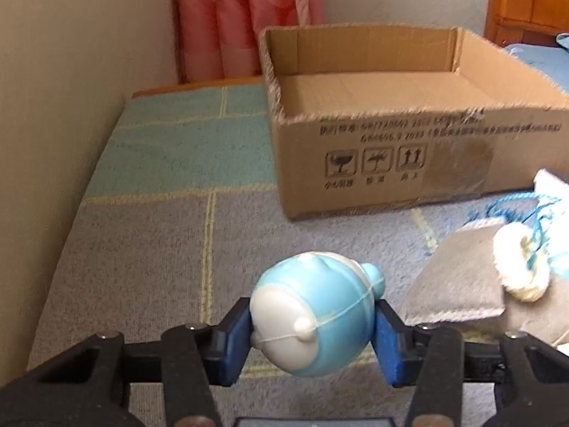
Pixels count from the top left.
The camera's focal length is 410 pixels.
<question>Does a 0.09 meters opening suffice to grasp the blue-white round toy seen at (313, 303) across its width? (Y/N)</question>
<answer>Y</answer>
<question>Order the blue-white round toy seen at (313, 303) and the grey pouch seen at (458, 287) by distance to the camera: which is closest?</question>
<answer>blue-white round toy</answer>
